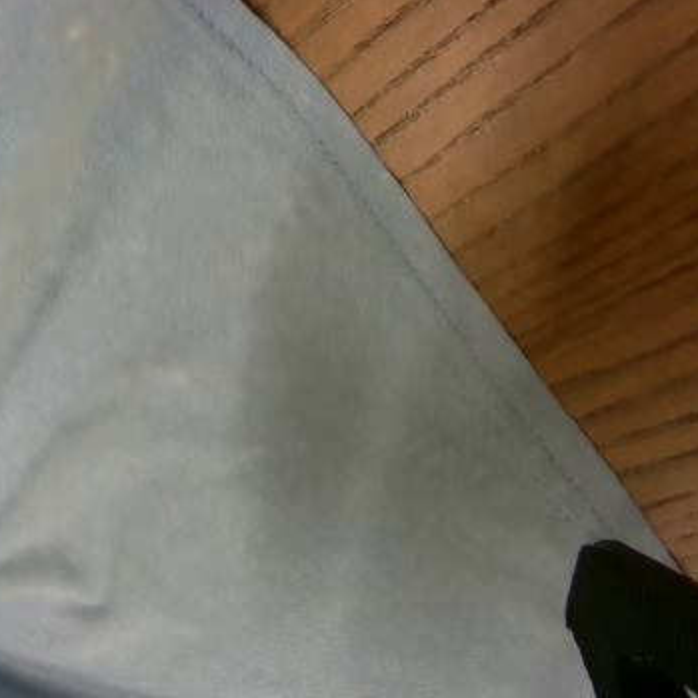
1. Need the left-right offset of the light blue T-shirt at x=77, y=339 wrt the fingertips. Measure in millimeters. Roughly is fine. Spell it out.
Left fifty-nine millimetres.
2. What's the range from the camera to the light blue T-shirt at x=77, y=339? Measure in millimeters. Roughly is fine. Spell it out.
One hundred ninety-seven millimetres.
